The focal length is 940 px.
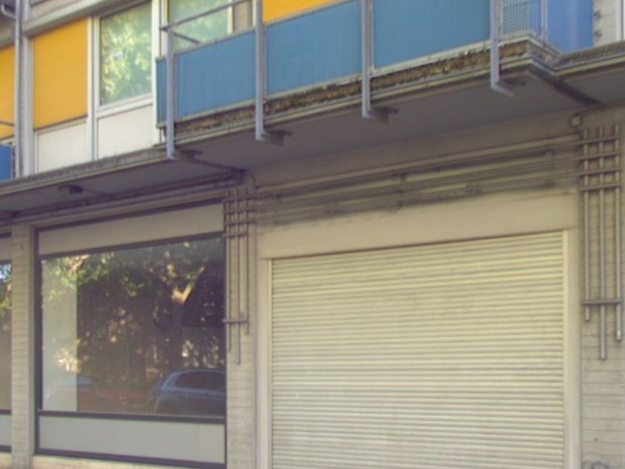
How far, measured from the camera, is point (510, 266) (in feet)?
29.0

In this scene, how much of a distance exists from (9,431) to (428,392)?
6.71m

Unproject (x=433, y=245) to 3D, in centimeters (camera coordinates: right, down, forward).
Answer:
(115, 13, 935)

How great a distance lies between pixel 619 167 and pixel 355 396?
10.8ft

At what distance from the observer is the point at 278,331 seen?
33.8ft

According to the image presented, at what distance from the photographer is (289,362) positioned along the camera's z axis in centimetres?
1019

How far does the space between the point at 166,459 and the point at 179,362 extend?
387 inches

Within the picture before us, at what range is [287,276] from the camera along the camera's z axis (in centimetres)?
1031

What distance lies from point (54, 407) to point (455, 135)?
691 cm

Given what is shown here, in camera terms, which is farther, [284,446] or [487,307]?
[284,446]

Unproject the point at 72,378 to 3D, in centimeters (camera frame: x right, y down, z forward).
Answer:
(-344, 198, 1314)

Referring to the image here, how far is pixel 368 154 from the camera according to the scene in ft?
31.9

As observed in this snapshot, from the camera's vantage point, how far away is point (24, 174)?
1300 centimetres

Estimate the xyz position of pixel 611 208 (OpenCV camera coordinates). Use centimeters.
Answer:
(246, -18, 828)

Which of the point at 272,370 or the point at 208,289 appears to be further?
the point at 208,289

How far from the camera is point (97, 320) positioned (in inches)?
744

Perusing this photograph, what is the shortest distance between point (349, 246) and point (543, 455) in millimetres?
2806

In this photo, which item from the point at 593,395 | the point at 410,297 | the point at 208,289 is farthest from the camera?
the point at 208,289

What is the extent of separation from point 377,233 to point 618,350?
8.66ft

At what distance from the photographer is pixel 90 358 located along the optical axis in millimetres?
18640

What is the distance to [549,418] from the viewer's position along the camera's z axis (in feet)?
27.9

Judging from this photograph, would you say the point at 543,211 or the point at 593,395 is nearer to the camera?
the point at 593,395

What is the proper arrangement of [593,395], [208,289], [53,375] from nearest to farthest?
1. [593,395]
2. [53,375]
3. [208,289]
